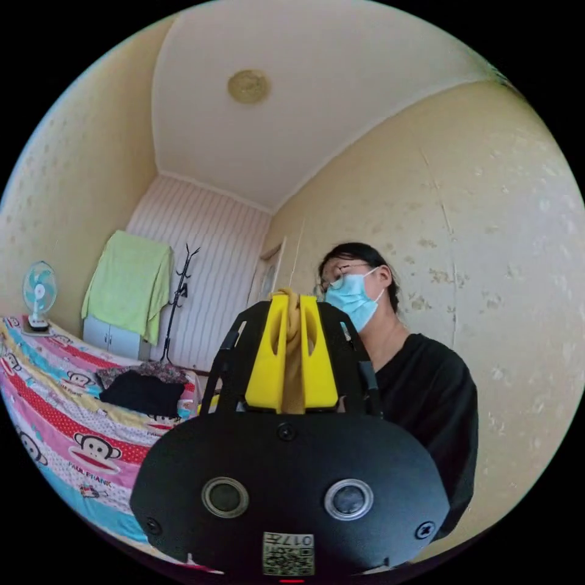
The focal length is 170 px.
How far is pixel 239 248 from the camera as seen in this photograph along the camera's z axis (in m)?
2.29

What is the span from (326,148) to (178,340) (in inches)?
109.37

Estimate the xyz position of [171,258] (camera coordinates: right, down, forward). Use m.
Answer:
(-1.506, -0.492, 1.750)

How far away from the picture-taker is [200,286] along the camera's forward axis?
1998mm

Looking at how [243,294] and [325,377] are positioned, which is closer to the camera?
[325,377]

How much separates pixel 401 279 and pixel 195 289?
2154 mm

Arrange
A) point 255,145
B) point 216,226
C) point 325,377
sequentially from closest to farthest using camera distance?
point 325,377 < point 255,145 < point 216,226

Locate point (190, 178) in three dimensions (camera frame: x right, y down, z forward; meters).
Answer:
(-1.575, -1.792, 1.931)

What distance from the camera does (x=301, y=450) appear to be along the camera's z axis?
0.04 m

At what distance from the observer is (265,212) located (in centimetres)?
252.6

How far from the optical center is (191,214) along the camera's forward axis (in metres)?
1.98

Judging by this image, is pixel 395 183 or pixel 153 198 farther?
pixel 153 198

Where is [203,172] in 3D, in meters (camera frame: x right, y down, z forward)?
(-1.289, -1.775, 1.838)

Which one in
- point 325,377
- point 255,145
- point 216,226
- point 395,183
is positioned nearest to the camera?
point 325,377

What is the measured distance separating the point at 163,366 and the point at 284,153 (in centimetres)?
231.8

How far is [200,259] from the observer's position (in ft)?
6.61

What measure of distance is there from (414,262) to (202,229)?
2408mm

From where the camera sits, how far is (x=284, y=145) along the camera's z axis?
1.44m

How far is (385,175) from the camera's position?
2.696 ft

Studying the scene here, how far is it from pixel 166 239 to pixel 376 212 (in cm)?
236.2

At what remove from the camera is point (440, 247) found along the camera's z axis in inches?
19.74

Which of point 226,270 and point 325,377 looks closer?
point 325,377
